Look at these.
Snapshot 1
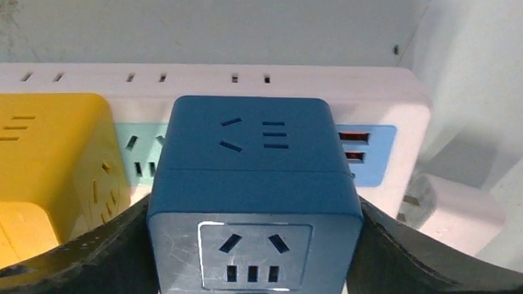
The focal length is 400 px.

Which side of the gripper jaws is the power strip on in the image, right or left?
right
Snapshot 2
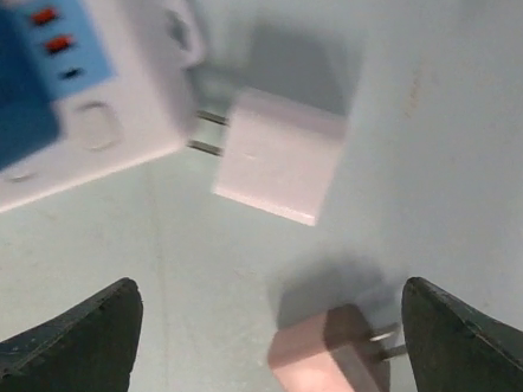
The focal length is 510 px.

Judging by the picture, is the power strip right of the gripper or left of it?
left
